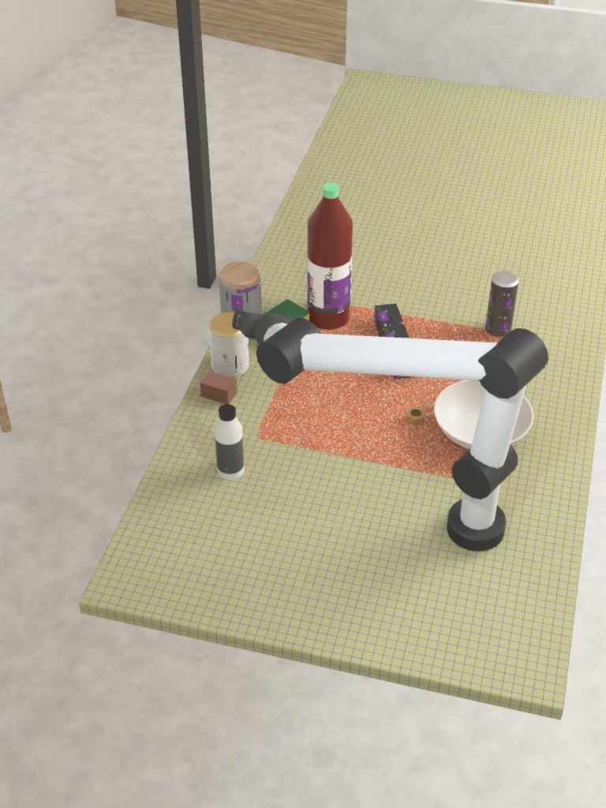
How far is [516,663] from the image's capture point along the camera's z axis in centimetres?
180.5

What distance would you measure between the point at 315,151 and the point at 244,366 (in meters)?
0.854

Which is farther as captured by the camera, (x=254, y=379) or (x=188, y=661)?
(x=188, y=661)

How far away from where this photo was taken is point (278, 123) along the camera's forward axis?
456.7 cm

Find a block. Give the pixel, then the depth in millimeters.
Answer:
(218,387), 2217 millimeters

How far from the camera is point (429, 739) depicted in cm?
258.3

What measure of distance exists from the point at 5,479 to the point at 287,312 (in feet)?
3.820

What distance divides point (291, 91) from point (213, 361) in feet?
9.000

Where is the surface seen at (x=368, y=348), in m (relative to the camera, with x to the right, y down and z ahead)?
(0.099, -0.084, 1.768)

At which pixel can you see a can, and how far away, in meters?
[501, 303], 2.320 meters

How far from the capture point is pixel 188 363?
351.6 centimetres

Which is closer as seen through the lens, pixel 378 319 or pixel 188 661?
pixel 378 319

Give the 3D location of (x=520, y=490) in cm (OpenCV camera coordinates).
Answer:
(38.4, 15.2, 207.2)

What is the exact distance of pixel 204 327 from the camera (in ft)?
11.951

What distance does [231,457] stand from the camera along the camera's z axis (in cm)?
205.2

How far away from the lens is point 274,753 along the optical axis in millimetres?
2557

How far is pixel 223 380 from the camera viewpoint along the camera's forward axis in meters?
2.232

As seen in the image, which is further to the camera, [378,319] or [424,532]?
[378,319]

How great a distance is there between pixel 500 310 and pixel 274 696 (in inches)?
40.17
